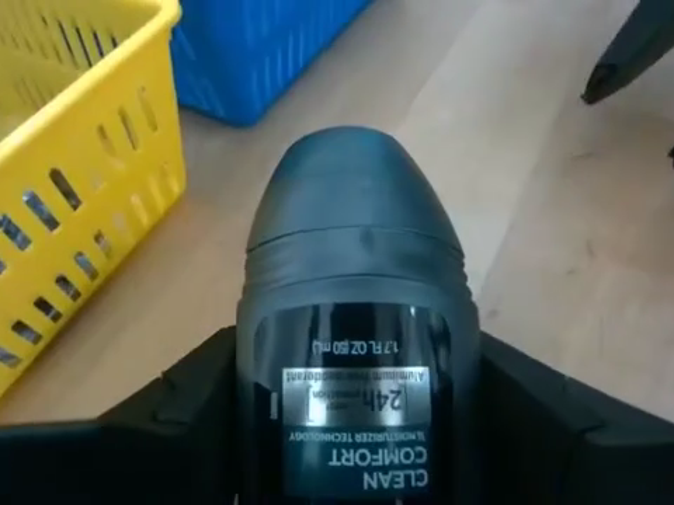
> How much greater is the camera distance to point x=589, y=334 than to point x=444, y=268? A rough figure will do.
3 cm
> Quick one: depth of point x=190, y=469? A rough figure will do.
6 cm
> For point x=652, y=267 and point x=367, y=333, which is farther from the camera?
point x=652, y=267
> From this vantage point, how far off is point x=435, y=23? A rough figure will do.
18 cm
> From this vantage point, how far off is point x=619, y=77? A rough figure will do.
12 cm
> In the actual world, point x=444, y=268 is how far from point x=435, y=23? A rough figure will do.
14 cm
